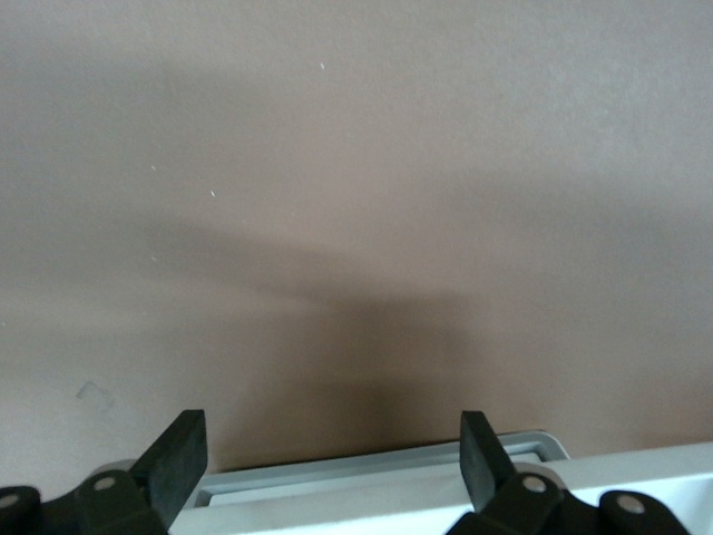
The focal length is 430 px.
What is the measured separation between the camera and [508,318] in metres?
0.291

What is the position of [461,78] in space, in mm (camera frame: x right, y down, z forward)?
(55, -104, 231)

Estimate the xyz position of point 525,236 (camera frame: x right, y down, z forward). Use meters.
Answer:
(0.103, -0.022, 0.268)

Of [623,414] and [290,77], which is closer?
[290,77]

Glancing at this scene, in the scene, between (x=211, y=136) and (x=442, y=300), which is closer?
(x=211, y=136)

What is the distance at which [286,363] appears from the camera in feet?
0.998

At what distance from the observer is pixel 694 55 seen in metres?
0.228

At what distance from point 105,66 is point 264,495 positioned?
0.296 metres

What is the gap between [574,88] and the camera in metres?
0.234

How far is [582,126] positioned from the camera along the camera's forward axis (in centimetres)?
24.2

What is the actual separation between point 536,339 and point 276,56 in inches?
9.53

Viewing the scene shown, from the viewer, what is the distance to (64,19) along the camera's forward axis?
0.218 meters

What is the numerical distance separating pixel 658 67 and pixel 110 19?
288 mm

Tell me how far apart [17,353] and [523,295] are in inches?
13.76

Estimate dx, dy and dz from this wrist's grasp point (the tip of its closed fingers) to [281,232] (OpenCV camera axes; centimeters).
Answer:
(-3.8, -8.7, 10.1)

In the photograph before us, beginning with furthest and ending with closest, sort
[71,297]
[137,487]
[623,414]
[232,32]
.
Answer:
[623,414], [71,297], [232,32], [137,487]

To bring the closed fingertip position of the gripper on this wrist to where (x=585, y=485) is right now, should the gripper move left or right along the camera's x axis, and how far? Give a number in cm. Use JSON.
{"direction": "right", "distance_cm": 9.7}

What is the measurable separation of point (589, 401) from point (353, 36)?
298mm

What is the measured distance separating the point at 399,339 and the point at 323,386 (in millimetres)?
66

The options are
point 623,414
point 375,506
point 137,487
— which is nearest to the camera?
point 137,487

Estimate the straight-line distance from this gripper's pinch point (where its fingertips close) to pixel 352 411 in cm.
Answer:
16.3

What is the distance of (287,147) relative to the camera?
0.245 meters

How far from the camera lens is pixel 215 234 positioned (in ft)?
0.870

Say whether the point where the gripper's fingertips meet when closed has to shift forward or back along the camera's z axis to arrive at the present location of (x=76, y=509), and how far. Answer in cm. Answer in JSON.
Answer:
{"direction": "back", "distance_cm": 6.8}

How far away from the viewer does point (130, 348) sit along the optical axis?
0.977 feet

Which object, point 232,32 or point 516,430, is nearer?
point 232,32

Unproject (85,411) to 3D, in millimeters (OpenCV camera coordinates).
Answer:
(-205, 104, 319)
